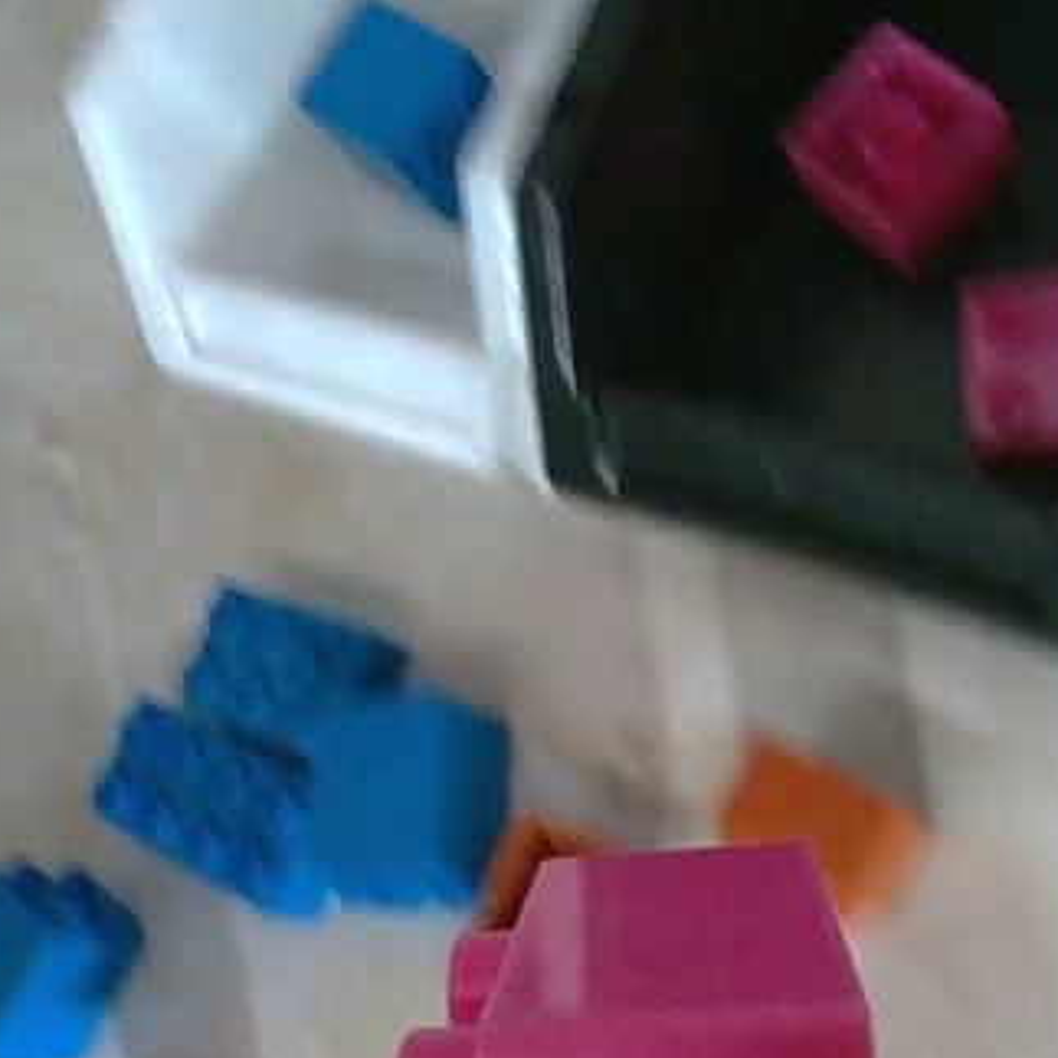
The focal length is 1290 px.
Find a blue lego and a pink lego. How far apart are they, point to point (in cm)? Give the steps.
Blue lego: pixel (401, 90), depth ≈ 30.1 cm
Pink lego: pixel (902, 145), depth ≈ 25.9 cm
Gap across the image ≈ 11.3 cm
Depth gap = 30.1 - 25.9 = 4.2 cm
Distance = sqrt(gap across the image^2 + depth gap^2) = sqrt(11.3^2 + 4.2^2) = 12.1 cm
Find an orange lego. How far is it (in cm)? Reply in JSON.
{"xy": [859, 833], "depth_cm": 22.6}
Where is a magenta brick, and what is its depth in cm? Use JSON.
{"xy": [1056, 342], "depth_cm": 23.8}
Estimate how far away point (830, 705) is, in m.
0.27
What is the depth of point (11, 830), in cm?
35.1
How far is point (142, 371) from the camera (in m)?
0.37
